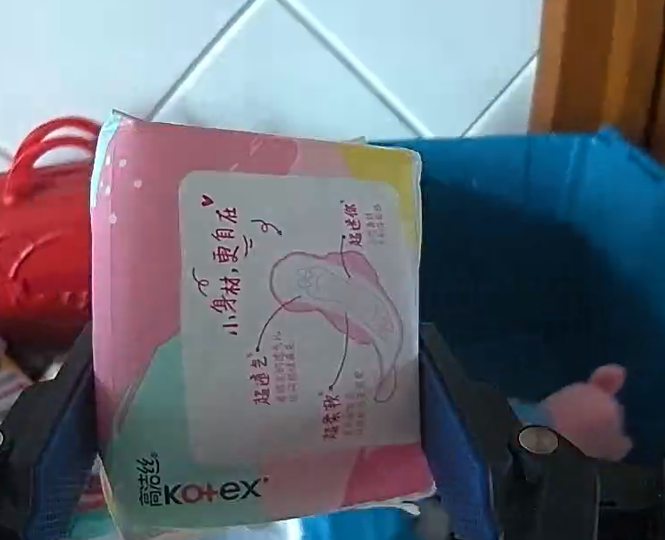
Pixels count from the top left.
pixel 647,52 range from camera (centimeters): 72.5
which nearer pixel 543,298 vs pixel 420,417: pixel 420,417
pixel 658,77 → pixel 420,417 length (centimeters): 95.4
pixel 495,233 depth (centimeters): 63.2
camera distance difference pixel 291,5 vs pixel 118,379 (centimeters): 58.2
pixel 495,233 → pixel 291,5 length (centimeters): 40.2
